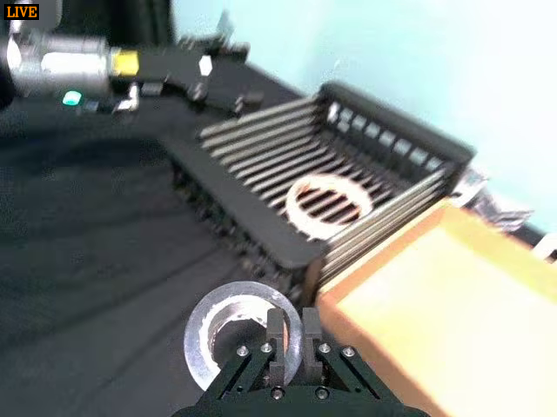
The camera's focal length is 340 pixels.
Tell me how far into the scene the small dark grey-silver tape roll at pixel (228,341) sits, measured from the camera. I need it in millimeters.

about 273mm

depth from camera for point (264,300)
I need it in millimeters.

about 186mm

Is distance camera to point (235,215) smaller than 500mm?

yes

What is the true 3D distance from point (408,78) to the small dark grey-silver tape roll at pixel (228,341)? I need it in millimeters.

about 427mm

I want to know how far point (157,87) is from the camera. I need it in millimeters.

about 338mm

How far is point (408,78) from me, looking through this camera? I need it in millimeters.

about 485mm

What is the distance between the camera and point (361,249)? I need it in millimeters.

about 300mm

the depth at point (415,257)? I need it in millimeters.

about 355mm

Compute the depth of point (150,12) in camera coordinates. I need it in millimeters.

about 946mm

